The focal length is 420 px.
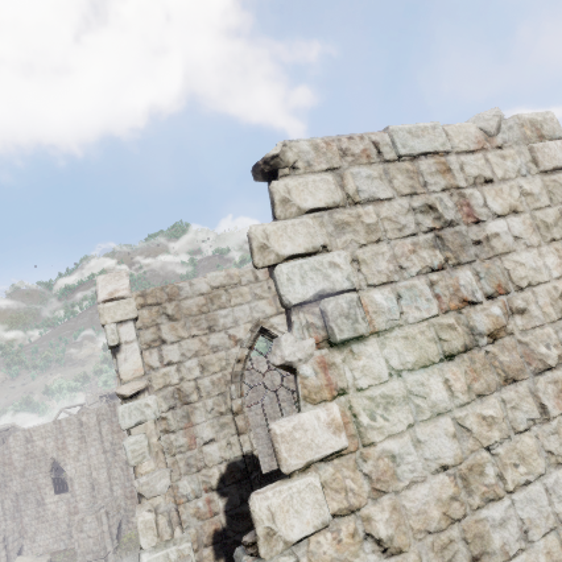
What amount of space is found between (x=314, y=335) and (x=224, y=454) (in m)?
5.81

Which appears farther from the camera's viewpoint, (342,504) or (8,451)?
(8,451)

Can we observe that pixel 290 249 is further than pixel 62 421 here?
No

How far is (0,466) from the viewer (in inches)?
1426

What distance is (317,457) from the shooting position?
11.2 feet

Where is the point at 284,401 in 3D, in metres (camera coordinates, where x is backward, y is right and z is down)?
(-32.90, 0.24, 9.07)

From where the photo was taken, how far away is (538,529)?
394 centimetres

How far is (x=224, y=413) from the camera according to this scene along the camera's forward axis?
8.71 m

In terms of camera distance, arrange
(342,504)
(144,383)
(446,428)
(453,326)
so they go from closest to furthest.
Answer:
(342,504) < (446,428) < (453,326) < (144,383)

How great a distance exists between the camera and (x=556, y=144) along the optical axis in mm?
5273

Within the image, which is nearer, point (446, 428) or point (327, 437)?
point (327, 437)

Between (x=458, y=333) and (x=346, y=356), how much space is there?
49.0 inches

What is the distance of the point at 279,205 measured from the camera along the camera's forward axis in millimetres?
3840

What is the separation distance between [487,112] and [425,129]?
102 cm

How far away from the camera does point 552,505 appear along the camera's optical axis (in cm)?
404

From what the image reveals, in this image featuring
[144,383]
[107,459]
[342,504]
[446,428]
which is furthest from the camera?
[107,459]

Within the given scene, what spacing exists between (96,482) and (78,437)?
151 inches

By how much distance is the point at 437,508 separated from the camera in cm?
369

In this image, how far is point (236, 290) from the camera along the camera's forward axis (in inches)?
369

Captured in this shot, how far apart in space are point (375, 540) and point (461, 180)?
362cm

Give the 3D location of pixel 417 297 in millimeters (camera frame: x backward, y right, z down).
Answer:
(-4132, 1324, 146)

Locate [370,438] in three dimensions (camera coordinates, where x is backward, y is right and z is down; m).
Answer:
(-3.65, 0.74, 1.31)

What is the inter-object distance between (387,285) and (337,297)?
597 mm
